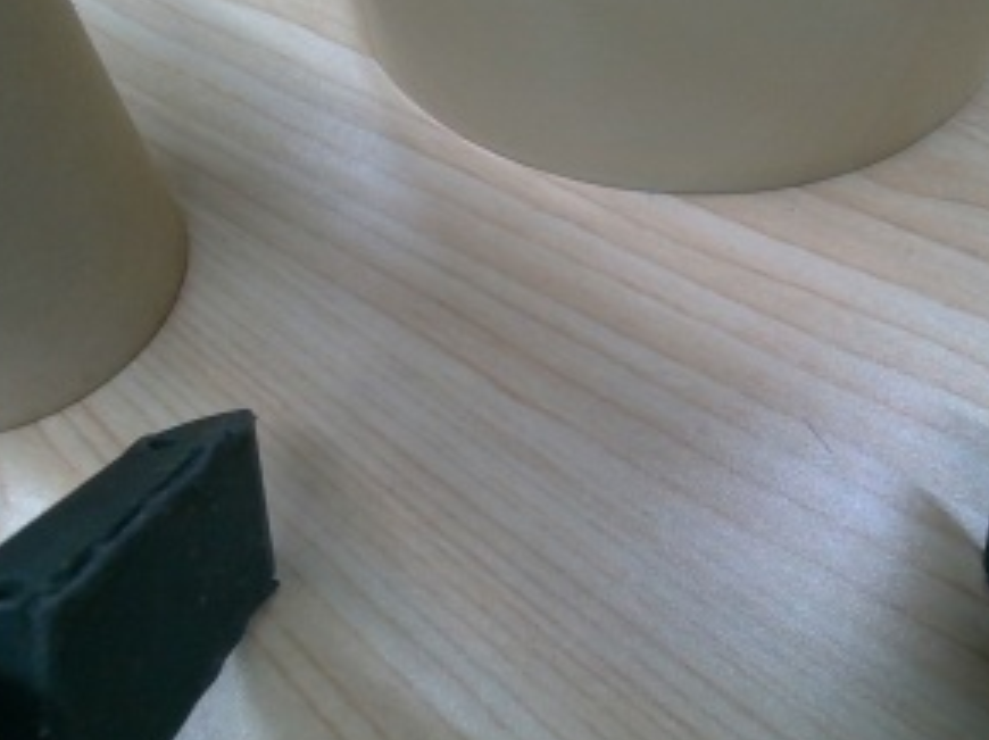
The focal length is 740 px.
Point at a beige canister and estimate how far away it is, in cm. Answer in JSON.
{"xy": [646, 80], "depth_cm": 10.5}
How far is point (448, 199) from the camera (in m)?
0.12
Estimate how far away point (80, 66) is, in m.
0.09
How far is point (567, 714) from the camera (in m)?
0.09
